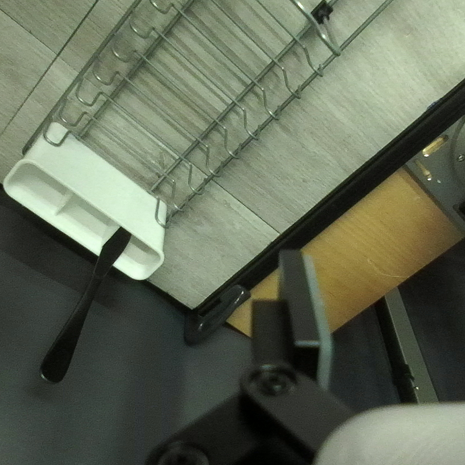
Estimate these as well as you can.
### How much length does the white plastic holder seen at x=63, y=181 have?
It comes to about 14.8 centimetres.

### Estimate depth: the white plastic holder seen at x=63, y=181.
About 50.9 centimetres from the camera.

